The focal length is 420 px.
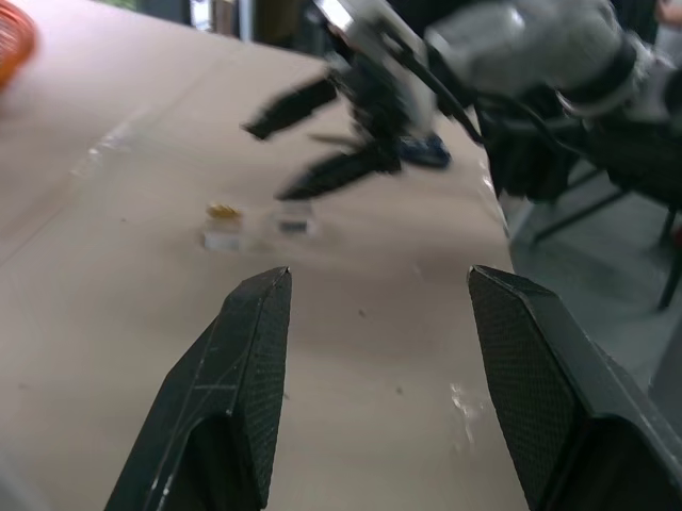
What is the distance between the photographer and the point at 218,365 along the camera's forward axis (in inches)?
2.55

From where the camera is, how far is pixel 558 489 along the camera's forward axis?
63mm

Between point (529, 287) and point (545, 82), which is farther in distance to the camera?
point (545, 82)

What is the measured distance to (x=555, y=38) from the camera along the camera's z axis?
27.6cm

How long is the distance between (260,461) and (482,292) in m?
0.060

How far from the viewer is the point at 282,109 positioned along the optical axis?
12.39 inches

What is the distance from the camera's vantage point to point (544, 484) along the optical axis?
0.065 meters

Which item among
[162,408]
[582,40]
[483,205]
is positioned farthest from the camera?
[483,205]

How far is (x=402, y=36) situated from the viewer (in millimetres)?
250

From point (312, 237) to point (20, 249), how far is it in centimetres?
20.5

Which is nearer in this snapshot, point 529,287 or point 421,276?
point 529,287

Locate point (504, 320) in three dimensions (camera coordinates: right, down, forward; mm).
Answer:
(32, 12, 82)

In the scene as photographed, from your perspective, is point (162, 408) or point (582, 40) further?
point (582, 40)

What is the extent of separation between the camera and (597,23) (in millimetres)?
276

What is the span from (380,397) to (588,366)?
8.11 inches

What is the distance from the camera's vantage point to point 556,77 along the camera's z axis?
0.301 metres

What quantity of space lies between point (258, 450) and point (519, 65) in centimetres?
30.3

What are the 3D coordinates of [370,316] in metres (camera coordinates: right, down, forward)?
(0.020, 0.042, 0.299)

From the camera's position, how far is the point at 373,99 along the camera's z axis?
0.864 feet

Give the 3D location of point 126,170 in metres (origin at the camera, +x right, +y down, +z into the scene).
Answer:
(-0.190, -0.077, 0.370)

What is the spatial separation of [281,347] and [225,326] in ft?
0.057

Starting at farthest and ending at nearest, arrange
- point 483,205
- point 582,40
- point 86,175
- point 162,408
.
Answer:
point 483,205
point 86,175
point 582,40
point 162,408
